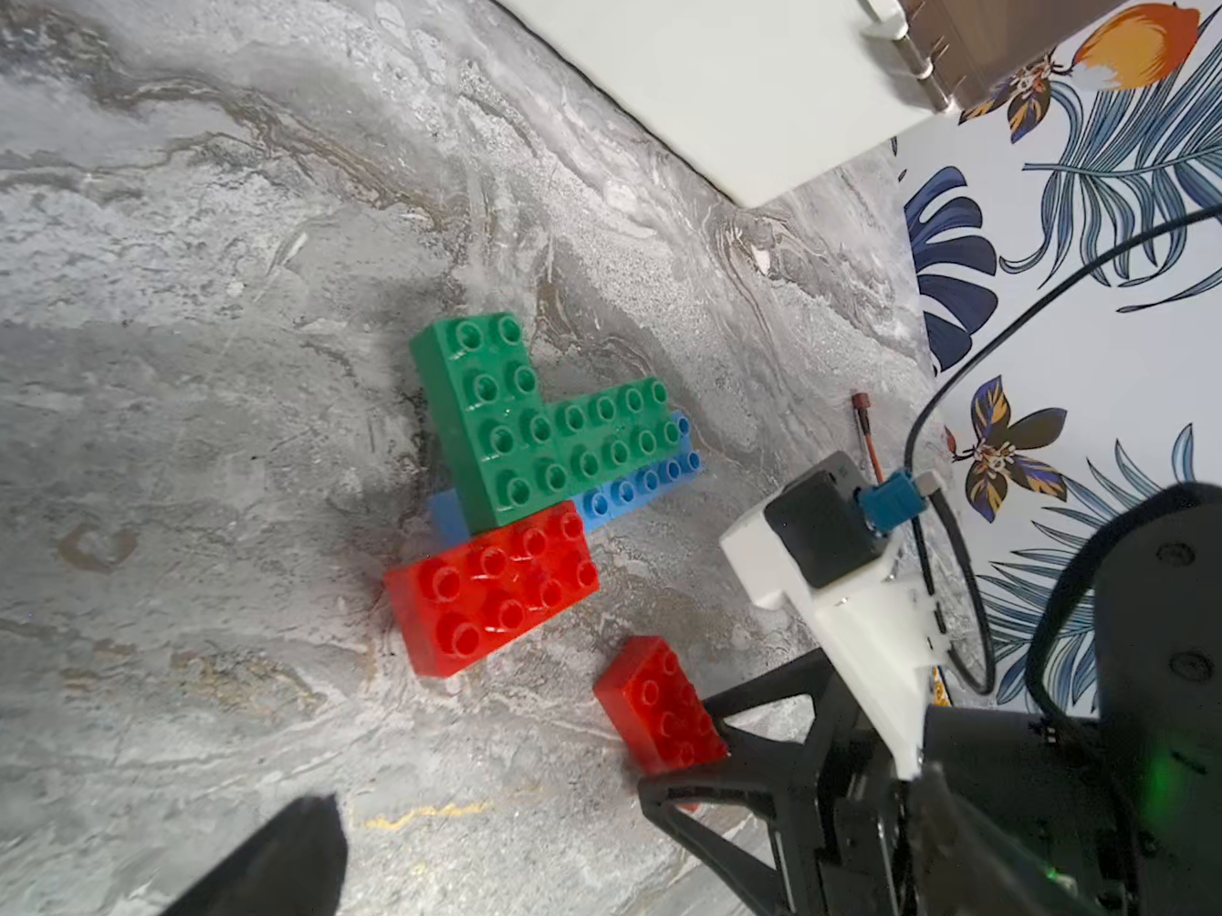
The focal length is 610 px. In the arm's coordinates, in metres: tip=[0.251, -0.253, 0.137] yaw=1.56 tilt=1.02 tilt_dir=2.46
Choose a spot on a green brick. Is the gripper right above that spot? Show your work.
Green brick: pixel (481, 385)
Going straight down, the gripper lands at: (327, 754)
Offset right in the image ≈ 0.020 m
Offset up in the image ≈ 0.104 m
Image right, in the arm's axes = (cos(yaw), sin(yaw)) = (cos(1.56), sin(1.56)) = (0.011, 1.000)
Image up, in the arm's axes = (-sin(yaw), cos(yaw)) = (-1.000, 0.011)
Move = offset right * image right + offset up * image up = 0.020 * (0.011, 1.000) + 0.104 * (-1.000, 0.011) = (-0.104, 0.021) m
Target = tip + move = (0.251, -0.253) + (-0.104, 0.021) = (0.147, -0.232) m
Distance to move = sqrt((-0.104)^2 + 0.021^2) = 0.106 m
Lined up (within 0.02 m)? 0.106 >= 0.02, so no
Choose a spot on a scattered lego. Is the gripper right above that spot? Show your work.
Scattered lego: pixel (645, 692)
Going straight down, the gripper lands at: (327, 754)
Offset right in the image ≈ 0.115 m
Offset up in the image ≈ 0.013 m
Image right, in the arm's axes = (cos(yaw), sin(yaw)) = (cos(1.56), sin(1.56)) = (0.011, 1.000)
Image up, in the arm's axes = (-sin(yaw), cos(yaw)) = (-1.000, 0.011)
Move = offset right * image right + offset up * image up = 0.115 * (0.011, 1.000) + 0.013 * (-1.000, 0.011) = (-0.012, 0.115) m
Target = tip + move = (0.251, -0.253) + (-0.012, 0.115) = (0.239, -0.138) m
Distance to move = sqrt((-0.012)^2 + 0.115^2) = 0.116 m
Lined up (within 0.02 m)? 0.116 >= 0.02, so no
